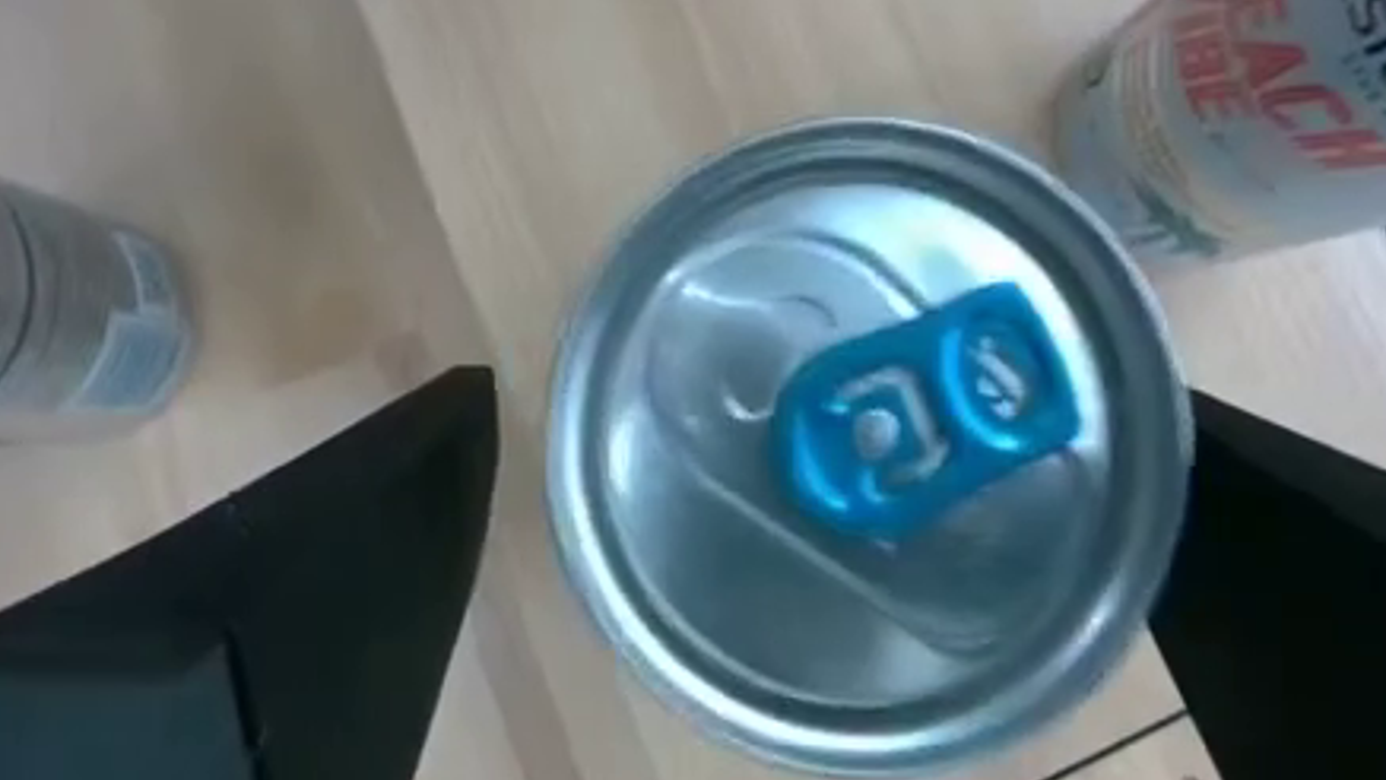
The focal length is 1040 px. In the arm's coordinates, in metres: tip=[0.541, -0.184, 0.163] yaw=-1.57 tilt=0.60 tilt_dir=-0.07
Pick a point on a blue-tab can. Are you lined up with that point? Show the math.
Blue-tab can: at (867, 426)
Where the gripper would land if it went straight down: (816, 415)
Offset right in the picture ~ 0.000 m
Offset up in the picture ~ -0.003 m
Picture right, in the arm's axes = (cos(yaw), sin(yaw)) = (cos(-1.57), sin(-1.57)) = (0.001, -1.000)
Picture up, in the arm's axes = (-sin(yaw), cos(yaw)) = (1.000, 0.001)
Move = offset right * picture right + offset up * picture up = 0.000 * (0.001, -1.000) + (-0.003) * (1.000, 0.001) = (-0.003, 0.000) m
Goal = tip + move = (0.541, -0.184) + (-0.003, 0.000) = (0.538, -0.184) m
Length of the move = sqrt((-0.003)**2 + 0.000**2) = 0.003 m
Lined up (within 0.02 m)? 0.003 < 0.02, so yes
